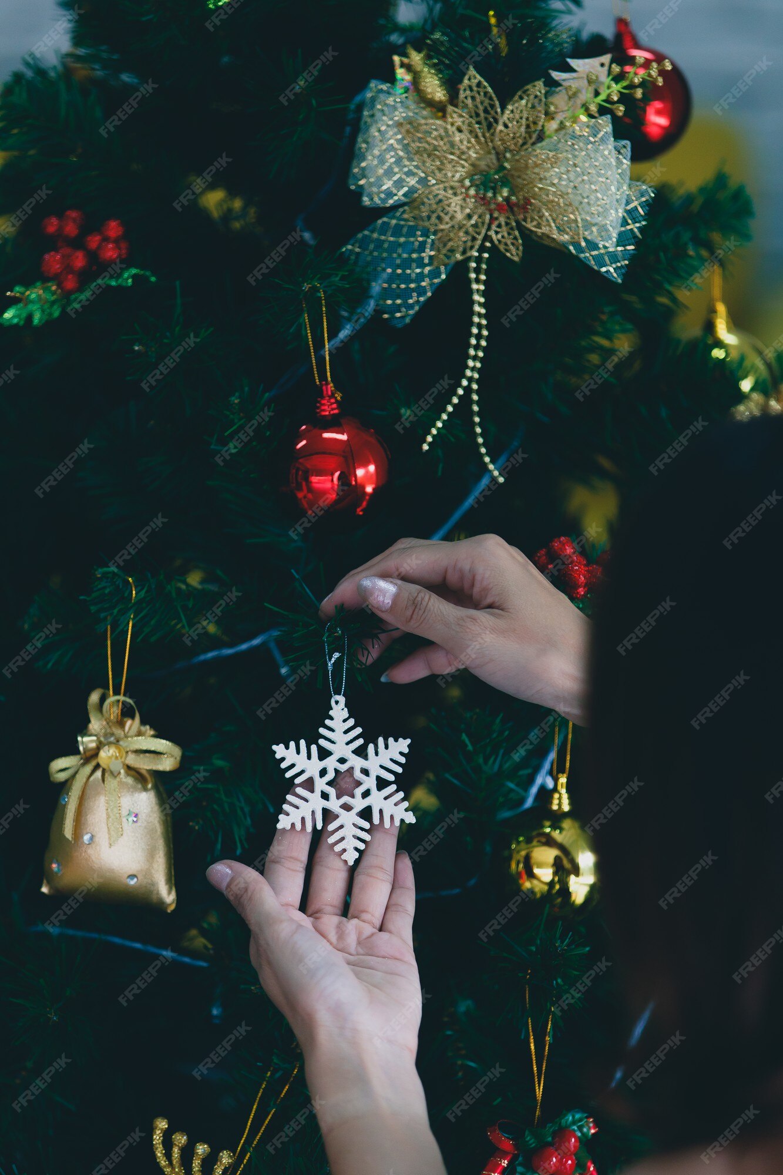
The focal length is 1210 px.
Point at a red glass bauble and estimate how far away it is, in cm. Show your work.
Location: (655, 102)
Edge pixels: (625, 16), (662, 153)
Span in pixels = √((662 − 625)² + (153 − 16)²) = 142 px
Real span ≈ 8.0 cm
Depth = focal length × real span / span in pixels = 1210 × 8.0 / 142 = 68.2 cm
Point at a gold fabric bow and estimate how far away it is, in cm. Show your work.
Location: (489, 174)
Edge pixels: (461, 84), (520, 258)
Span in pixels = √((520 − 461)² + (258 − 84)²) = 184 px
Real span ≈ 9.1 cm
Depth = focal length × real span / span in pixels = 1210 × 9.1 / 184 = 59.8 cm
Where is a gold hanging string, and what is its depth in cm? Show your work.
Location: (126, 652)
Edge pixels: (113, 717), (130, 576)
Span in pixels = √((130 − 113)² + (717 − 576)²) = 142 px
Real span ≈ 7.3 cm
Depth = focal length × real span / span in pixels = 1210 × 7.3 / 142 = 62.2 cm
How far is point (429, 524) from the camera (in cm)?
68.6
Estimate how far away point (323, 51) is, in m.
0.616
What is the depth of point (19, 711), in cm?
69.9
